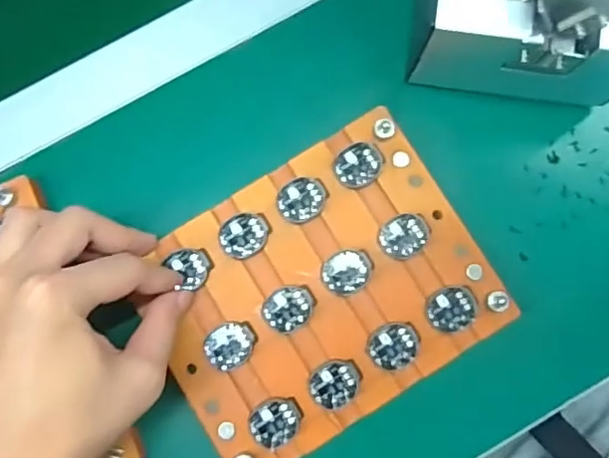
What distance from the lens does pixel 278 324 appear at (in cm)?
32.0

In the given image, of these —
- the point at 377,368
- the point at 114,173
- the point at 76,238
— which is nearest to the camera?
the point at 76,238

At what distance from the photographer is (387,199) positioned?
1.083ft

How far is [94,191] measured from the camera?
13.79 inches

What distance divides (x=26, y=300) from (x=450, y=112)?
0.880 feet

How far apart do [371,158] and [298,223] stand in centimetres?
5.9

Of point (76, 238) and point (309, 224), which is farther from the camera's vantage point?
point (309, 224)

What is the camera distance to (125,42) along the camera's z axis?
1.188 feet

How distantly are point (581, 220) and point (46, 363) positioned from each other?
0.310 m

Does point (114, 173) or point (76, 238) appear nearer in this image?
point (76, 238)

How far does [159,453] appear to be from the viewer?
1.234 ft

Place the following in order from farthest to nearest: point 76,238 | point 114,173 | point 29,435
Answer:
1. point 114,173
2. point 76,238
3. point 29,435

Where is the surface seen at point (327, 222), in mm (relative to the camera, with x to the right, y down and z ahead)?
(14, -4, 328)

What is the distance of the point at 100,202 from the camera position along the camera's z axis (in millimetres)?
352

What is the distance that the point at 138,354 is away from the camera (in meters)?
0.267

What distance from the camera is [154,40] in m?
0.362

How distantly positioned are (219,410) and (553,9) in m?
0.274

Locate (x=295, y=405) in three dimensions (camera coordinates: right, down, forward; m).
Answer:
(-0.005, 0.100, 0.314)

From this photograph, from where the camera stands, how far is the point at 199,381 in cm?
31.7

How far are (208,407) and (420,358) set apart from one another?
12.4 cm

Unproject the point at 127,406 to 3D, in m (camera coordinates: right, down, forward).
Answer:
(-0.080, 0.080, 0.252)

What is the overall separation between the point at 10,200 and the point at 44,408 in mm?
147

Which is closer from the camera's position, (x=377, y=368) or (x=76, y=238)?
(x=76, y=238)
